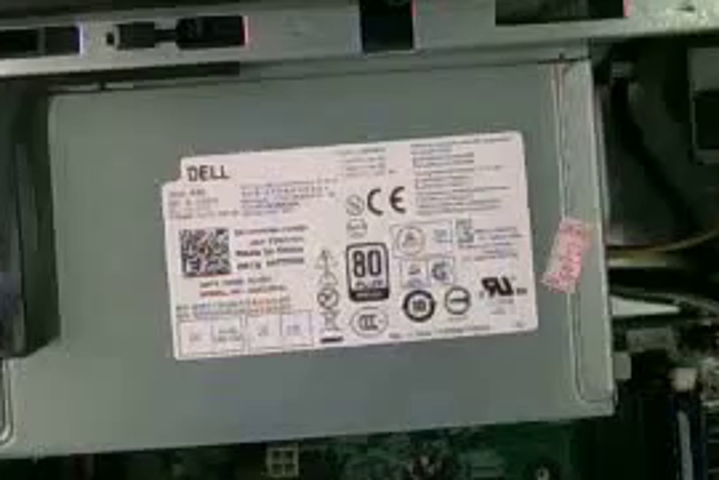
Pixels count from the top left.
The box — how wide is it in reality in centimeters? ~7.7cm.
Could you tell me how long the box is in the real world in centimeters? ~11.4cm.
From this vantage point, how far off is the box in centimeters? ~22.2cm.
